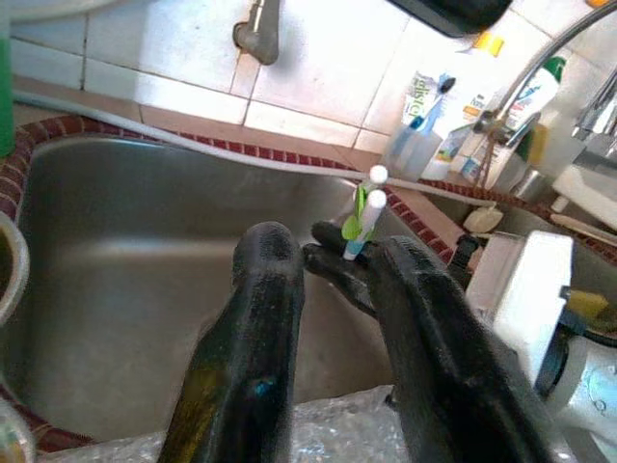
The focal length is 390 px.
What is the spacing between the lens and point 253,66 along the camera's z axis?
19.73 inches

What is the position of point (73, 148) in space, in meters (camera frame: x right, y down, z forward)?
(-0.227, -0.076, 0.365)

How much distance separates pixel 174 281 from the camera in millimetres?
466

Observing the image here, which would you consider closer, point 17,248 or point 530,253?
point 530,253

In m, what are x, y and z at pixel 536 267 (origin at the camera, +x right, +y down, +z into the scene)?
(0.071, 0.012, 0.125)

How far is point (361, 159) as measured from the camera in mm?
618

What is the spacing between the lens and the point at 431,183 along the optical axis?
629 millimetres

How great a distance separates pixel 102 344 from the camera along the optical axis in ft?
1.213

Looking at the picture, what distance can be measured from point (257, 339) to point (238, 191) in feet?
1.463

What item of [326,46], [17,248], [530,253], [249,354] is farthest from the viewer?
[326,46]

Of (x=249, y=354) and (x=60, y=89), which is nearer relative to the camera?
(x=249, y=354)

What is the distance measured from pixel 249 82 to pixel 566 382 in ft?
1.556

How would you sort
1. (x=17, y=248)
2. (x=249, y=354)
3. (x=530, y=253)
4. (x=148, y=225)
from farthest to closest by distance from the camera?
(x=148, y=225) → (x=17, y=248) → (x=530, y=253) → (x=249, y=354)

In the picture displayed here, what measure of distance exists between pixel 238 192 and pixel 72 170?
0.604ft

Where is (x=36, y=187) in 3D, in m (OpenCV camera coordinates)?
(-0.235, -0.035, 0.327)

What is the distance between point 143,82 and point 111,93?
0.038m

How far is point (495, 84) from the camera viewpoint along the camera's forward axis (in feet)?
1.958

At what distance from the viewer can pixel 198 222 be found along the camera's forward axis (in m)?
0.493

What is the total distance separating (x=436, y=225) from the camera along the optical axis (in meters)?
0.515

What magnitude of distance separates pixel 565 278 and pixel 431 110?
45.6 centimetres

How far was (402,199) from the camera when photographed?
542mm

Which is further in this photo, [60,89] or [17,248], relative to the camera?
[60,89]

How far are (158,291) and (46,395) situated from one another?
6.22 inches
